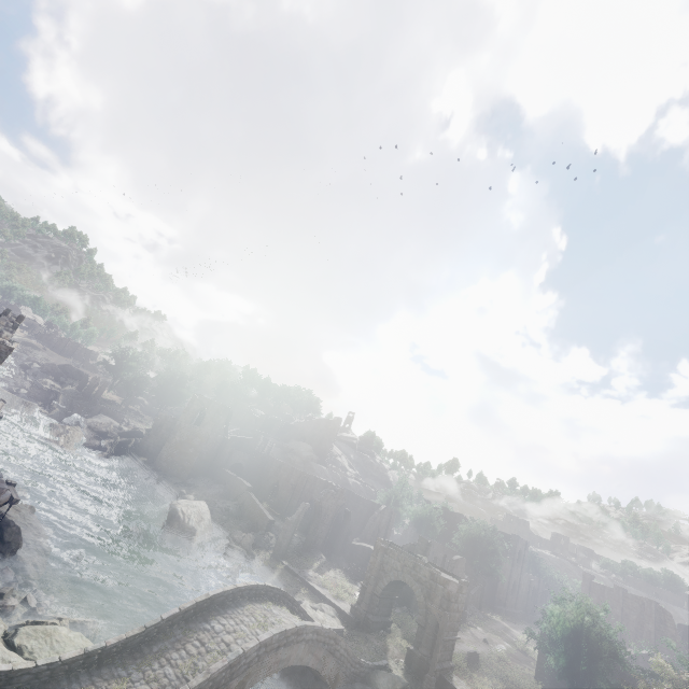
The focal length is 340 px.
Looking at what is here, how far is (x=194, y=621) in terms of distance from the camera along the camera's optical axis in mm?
15875

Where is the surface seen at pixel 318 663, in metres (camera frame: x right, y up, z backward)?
(-1.32, -15.94, -17.20)

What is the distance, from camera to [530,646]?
4412 cm

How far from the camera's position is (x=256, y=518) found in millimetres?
40250

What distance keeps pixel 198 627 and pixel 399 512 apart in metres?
65.2

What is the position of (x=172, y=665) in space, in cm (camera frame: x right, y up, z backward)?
(-681, -1274, -1366)

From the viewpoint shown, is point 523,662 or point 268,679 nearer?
point 268,679

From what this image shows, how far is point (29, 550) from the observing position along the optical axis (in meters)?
19.8

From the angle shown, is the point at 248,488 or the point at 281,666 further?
the point at 248,488

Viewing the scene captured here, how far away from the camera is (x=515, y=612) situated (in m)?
65.4

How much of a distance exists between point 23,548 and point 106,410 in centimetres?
4951

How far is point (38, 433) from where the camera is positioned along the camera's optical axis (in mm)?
43375

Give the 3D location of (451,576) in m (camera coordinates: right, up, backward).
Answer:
(8.66, -18.76, -27.86)

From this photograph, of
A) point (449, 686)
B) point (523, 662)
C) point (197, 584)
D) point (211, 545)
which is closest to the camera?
point (449, 686)

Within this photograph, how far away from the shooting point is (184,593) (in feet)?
84.0

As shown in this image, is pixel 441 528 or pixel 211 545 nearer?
pixel 211 545

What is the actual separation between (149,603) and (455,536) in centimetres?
5254

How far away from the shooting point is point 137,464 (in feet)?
157

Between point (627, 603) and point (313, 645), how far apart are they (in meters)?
65.5

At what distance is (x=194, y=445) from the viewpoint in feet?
161

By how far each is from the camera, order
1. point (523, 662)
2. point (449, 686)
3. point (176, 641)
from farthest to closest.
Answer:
1. point (523, 662)
2. point (449, 686)
3. point (176, 641)

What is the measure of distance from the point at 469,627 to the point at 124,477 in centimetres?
4623

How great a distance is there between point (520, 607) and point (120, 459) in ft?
265
